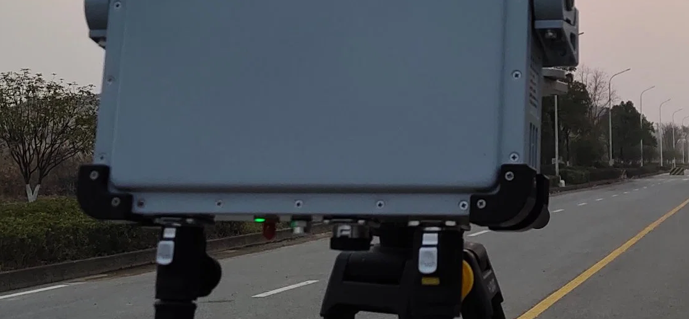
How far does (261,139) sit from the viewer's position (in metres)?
2.51

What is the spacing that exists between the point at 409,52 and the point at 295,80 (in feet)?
0.90

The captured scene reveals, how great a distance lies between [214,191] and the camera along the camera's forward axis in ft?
8.40

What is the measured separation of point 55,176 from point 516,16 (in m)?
36.3

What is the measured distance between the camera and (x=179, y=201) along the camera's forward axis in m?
2.58

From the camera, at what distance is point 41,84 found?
99.3 feet

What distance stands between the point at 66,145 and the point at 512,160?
3042 centimetres

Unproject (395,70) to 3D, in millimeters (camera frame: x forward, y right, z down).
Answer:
(2416, 114, -200)

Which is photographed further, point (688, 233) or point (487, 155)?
point (688, 233)

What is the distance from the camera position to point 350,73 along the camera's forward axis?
2454 millimetres

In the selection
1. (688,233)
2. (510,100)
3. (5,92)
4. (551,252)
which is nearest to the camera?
(510,100)

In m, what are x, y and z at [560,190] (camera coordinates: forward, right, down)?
(53.32, 10.82, 1.57)

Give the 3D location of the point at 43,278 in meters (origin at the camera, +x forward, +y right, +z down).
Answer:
(16.51, -4.28, 1.69)

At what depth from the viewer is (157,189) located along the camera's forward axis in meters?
2.60

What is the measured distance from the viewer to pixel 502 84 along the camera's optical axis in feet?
7.71

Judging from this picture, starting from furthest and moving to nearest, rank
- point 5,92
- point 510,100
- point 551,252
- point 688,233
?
1. point 5,92
2. point 688,233
3. point 551,252
4. point 510,100

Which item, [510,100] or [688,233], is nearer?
[510,100]

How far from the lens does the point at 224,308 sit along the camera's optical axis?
1156 centimetres

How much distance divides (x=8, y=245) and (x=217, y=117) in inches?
599

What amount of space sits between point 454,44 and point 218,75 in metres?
0.56

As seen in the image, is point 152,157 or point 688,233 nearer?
point 152,157

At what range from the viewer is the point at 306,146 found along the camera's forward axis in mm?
2467

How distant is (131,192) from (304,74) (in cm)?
50
